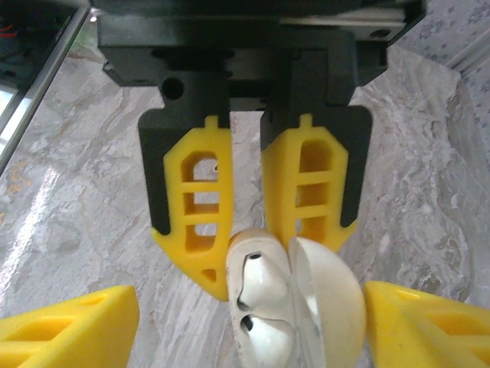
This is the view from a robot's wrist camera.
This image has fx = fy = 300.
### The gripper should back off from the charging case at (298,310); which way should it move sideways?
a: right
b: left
b

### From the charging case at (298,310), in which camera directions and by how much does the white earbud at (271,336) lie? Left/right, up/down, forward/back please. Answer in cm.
Left 0.8 cm, down 0.8 cm and forward 0.1 cm.

